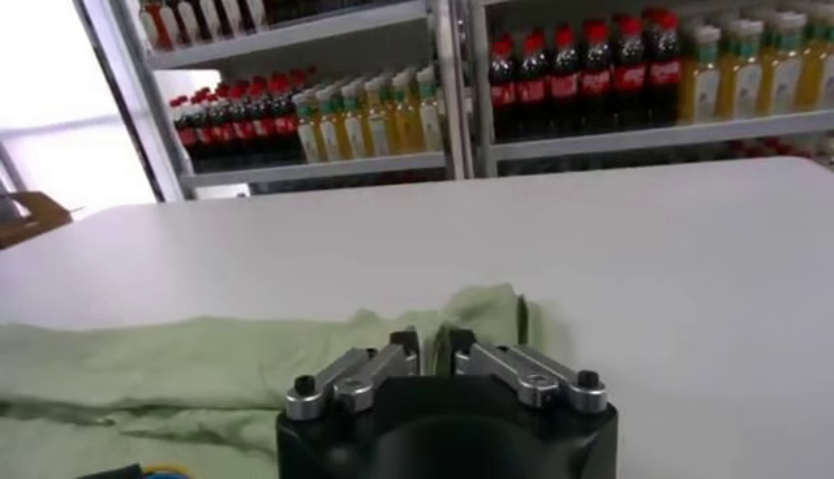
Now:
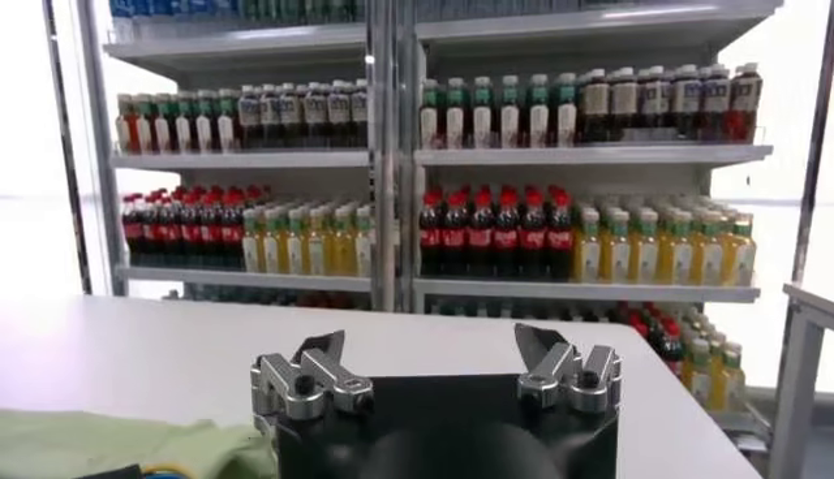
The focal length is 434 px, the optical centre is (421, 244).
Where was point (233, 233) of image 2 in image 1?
[287, 123]
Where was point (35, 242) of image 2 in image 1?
[107, 166]
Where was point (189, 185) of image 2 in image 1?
[230, 80]
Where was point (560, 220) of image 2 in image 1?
[667, 48]
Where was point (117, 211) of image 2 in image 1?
[168, 118]
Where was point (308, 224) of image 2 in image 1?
[364, 100]
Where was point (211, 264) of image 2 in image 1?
[272, 161]
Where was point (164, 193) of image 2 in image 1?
[208, 91]
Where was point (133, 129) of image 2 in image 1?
[158, 21]
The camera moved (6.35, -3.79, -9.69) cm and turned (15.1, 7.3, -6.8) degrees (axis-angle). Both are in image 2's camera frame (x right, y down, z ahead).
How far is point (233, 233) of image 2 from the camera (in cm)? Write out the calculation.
Match in image 1: (287, 123)
Lens distortion: small
Corrected for the turn = (287, 123) rotated by (-15.1, -7.3, 6.8) degrees = (240, 219)
Disparity in y = 219 - 233 = -14 px
Pixels from centre = 219 - 244 = -25 px
Depth = (focal length · move down - pixels from centre · move ahead) / disparity = (434 · (-3.79) - (-25) · (-9.69)) / (-14) = (-1644.86 - 242.25) / (-14) = -1887.11 / (-14) = 134.8 cm
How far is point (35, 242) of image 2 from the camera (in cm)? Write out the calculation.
Match in image 1: (107, 166)
Lens distortion: small
Corrected for the turn = (107, 166) rotated by (-15.1, -7.3, 6.8) degrees = (29, 236)
Disparity in x = 29 - 35 = -6 px, too small to triangulate
Depth by eye ≈ 228.1 cm
